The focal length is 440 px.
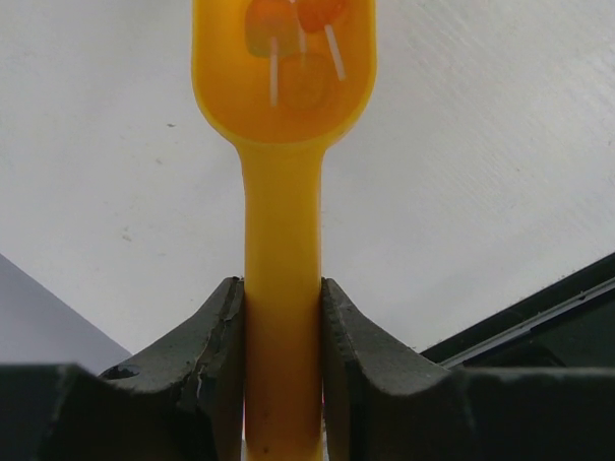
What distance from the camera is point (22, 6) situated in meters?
0.31

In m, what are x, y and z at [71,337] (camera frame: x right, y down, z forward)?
(-0.279, 0.127, 0.509)

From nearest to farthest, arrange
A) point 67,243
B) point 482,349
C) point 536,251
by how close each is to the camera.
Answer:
point 536,251 → point 482,349 → point 67,243

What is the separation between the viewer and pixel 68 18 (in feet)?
0.99

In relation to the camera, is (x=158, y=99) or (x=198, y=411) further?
(x=158, y=99)

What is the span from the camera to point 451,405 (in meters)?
0.04

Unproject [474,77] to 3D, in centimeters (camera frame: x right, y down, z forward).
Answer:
(9.3, -8.5, 24.9)

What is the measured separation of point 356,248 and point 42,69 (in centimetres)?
27.8

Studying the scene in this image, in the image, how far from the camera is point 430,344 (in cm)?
36.6

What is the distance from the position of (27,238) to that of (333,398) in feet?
1.55

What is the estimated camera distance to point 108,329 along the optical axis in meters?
0.51

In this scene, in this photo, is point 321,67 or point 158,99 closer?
point 321,67

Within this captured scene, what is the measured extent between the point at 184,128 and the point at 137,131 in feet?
0.14

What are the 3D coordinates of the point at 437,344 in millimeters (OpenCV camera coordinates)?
(106, 93, 364)

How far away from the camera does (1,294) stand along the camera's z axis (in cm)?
48.9

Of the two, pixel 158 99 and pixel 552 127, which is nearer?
pixel 552 127

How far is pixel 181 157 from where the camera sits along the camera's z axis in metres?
0.34

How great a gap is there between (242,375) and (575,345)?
11.97 inches

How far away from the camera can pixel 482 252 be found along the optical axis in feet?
1.01

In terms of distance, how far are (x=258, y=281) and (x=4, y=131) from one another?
37.6 centimetres

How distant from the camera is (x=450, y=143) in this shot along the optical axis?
10.75 inches

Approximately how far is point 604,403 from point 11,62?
16.59 inches

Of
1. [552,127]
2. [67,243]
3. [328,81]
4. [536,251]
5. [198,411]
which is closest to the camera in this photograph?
[198,411]
